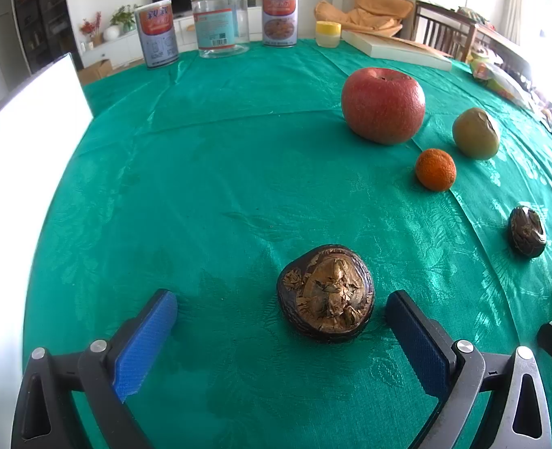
Input: Between the dark brown husked fruit at [326, 296] and the flat white box at [397, 50], how far is it? In metres, please. Digits only.
Output: 0.456
Input: Between the green tablecloth at [223, 196] and the yellow-lidded pot at [328, 33], how far is it? In metres, please. Digits only.
Output: 0.391
Input: Between the spot at pixel [476, 277] and the spot at pixel [248, 183], how far is it? In metres, please. Digits only.
Output: 0.156
